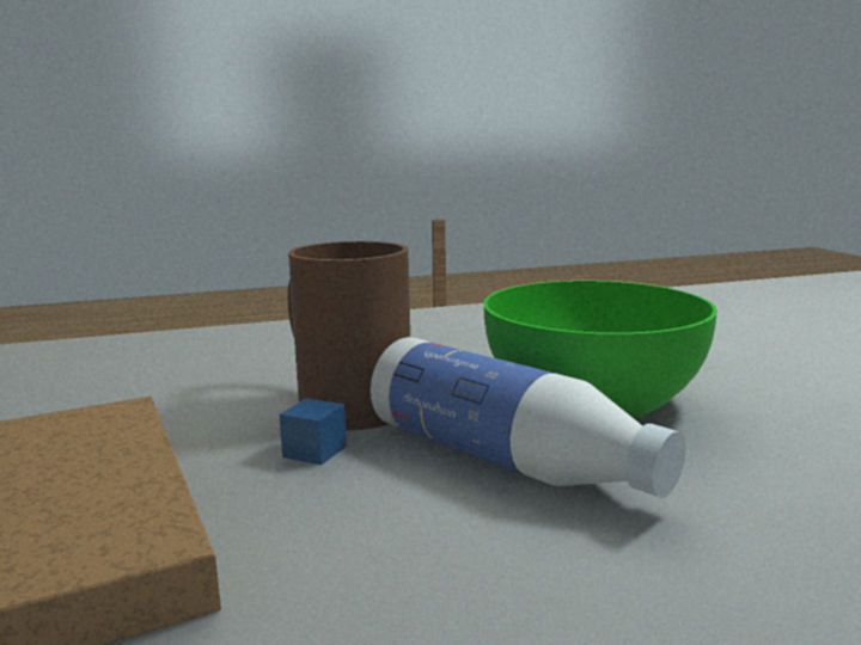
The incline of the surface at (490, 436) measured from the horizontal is 87 deg.
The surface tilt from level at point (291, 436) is 90 deg.
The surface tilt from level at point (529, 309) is 80 deg.
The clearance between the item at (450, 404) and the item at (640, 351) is 14 mm.
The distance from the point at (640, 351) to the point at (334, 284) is 170 mm.
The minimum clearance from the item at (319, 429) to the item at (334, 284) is 18 mm.
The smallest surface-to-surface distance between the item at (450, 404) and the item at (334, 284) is 5 mm.
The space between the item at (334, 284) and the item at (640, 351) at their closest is 45 mm.
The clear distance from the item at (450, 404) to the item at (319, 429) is 20 mm.
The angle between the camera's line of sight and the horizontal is 15 deg.
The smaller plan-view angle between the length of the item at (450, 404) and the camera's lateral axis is 44 deg.
